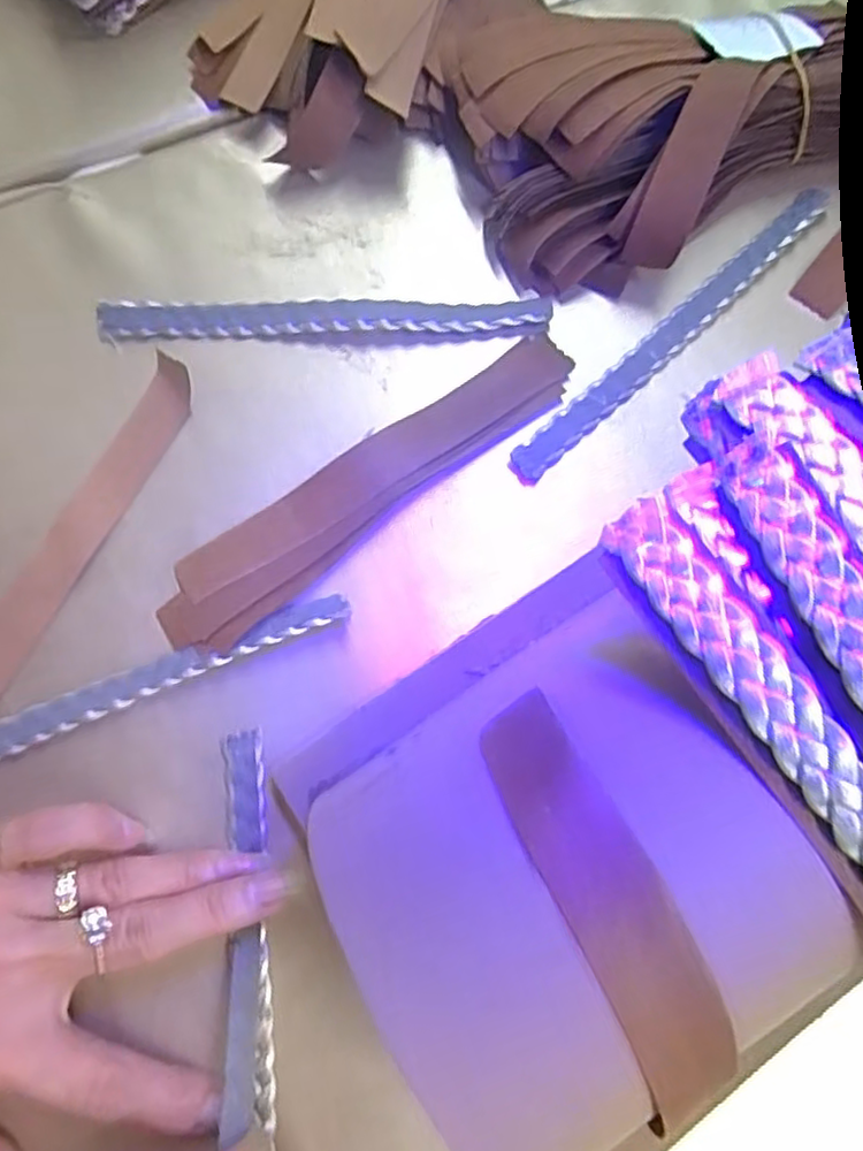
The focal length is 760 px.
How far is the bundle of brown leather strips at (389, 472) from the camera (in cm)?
27.8
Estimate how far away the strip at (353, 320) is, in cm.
29.3
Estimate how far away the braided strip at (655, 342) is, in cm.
29.2
